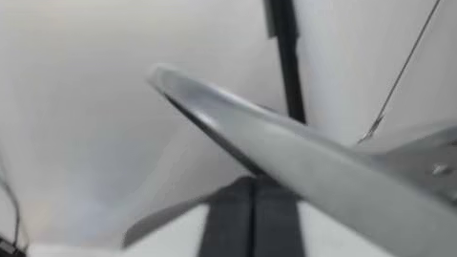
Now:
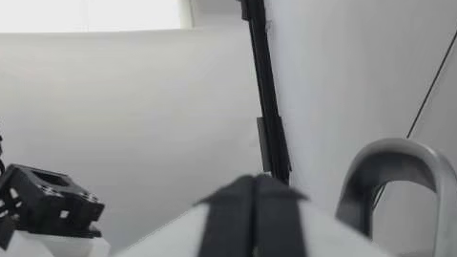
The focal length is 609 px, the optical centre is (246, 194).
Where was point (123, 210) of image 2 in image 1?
[109, 89]
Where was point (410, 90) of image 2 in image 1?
out of view
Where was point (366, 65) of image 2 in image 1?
out of view
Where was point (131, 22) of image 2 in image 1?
out of view
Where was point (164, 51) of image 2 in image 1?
out of view
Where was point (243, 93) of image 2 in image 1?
out of view
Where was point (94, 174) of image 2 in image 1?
[73, 48]
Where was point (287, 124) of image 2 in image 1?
out of view
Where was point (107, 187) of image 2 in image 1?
[89, 63]
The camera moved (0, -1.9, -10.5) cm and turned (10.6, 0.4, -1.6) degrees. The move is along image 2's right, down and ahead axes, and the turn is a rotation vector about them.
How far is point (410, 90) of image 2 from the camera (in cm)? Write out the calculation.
In image 1: out of view, so can't triangulate
Depth by eye ~ 61.9 cm
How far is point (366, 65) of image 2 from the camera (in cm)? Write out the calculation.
In image 1: out of view, so can't triangulate
Depth by eye ~ 67.7 cm
